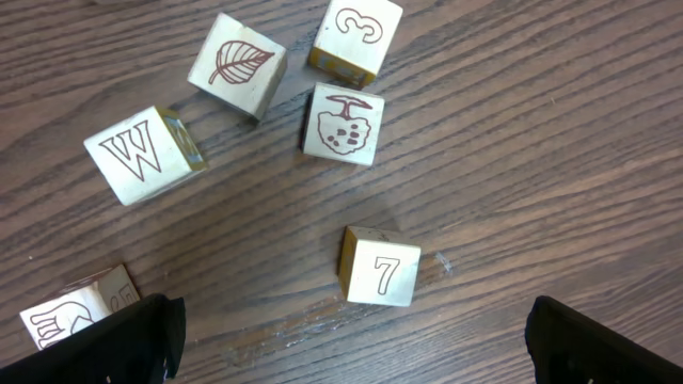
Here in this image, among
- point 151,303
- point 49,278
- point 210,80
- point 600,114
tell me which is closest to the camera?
point 151,303

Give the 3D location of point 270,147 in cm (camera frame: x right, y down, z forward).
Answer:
(-3.6, -2.2, 17.2)

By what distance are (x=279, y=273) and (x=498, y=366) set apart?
0.471ft

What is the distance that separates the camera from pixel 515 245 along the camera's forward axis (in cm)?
19.8

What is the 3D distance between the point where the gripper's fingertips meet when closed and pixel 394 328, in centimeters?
11.0

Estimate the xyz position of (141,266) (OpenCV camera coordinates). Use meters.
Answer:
(-0.099, 0.036, 0.170)

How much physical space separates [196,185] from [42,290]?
0.291ft

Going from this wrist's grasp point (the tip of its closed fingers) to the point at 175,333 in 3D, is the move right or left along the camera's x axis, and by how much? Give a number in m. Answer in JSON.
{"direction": "left", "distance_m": 0.046}

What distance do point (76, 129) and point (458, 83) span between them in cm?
18.8

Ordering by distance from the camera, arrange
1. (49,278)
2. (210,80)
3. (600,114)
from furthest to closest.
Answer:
(600,114) > (49,278) > (210,80)

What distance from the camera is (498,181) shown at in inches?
7.56

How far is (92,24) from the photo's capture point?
0.155m

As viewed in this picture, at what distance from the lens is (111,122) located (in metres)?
0.161

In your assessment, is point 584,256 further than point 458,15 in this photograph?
Yes

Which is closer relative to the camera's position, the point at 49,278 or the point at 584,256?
the point at 49,278

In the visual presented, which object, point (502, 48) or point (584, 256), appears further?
point (584, 256)

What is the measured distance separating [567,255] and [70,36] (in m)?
0.282

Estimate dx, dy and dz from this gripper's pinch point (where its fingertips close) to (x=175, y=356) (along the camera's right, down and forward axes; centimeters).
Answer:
(-4.6, 1.2, 0.1)

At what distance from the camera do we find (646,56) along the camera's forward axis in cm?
19.6

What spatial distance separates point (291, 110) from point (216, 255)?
82 mm

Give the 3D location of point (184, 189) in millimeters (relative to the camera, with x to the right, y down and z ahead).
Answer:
(-77, -2, 169)

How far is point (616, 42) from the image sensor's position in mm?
193

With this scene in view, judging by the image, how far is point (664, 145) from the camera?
0.673 ft

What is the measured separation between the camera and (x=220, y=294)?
177mm

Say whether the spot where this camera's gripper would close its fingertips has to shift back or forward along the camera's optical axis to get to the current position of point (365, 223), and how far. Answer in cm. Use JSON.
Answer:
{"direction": "forward", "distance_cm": 8.9}

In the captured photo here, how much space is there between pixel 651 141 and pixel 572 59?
0.072m

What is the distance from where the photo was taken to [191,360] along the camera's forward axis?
0.179m
